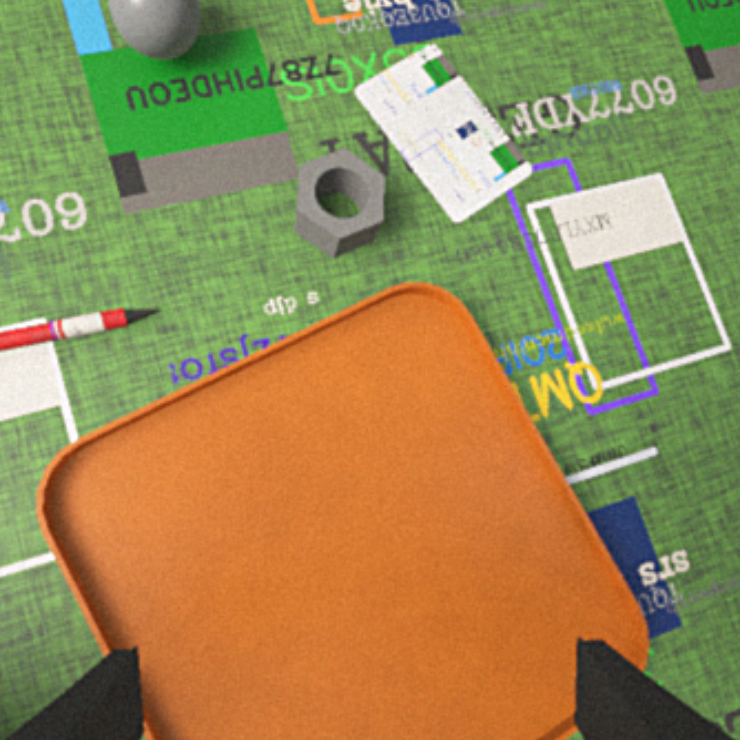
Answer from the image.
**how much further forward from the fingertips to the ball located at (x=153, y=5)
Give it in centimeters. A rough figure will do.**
about 18 centimeters

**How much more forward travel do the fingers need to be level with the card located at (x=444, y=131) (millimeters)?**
about 226 millimeters

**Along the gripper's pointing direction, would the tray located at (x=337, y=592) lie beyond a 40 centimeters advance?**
no

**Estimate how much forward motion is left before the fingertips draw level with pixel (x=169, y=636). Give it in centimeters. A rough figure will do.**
about 13 centimeters

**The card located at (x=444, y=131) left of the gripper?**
no

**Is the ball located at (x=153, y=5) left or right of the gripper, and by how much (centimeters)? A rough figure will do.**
8 centimeters left

